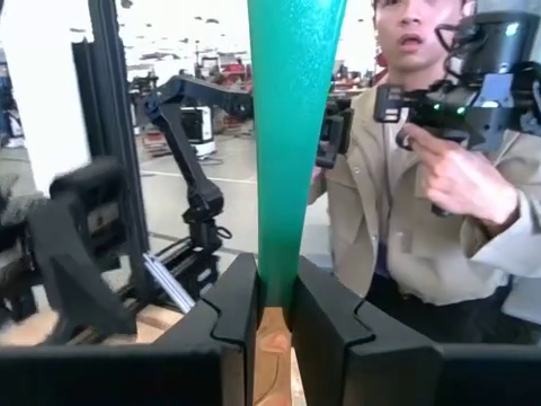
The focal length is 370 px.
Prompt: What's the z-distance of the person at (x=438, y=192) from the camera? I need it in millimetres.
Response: 446 mm.

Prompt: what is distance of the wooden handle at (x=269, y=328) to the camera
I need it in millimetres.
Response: 102 mm.

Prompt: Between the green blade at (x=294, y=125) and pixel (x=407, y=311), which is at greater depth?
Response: Pixel (x=407, y=311).

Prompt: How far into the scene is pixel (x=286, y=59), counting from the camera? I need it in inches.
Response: 2.6 in.

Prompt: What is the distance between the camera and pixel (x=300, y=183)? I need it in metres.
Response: 0.081 m.

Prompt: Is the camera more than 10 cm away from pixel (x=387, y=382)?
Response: No.

